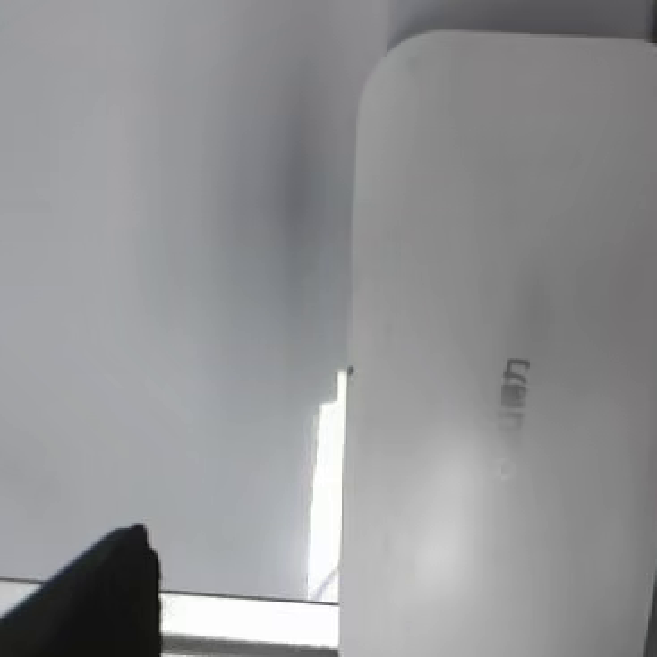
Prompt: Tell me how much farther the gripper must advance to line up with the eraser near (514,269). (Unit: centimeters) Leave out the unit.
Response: 5.5

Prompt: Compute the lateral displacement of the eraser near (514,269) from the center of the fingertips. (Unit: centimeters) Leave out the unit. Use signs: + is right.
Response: 2.0

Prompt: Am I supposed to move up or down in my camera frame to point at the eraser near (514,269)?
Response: up

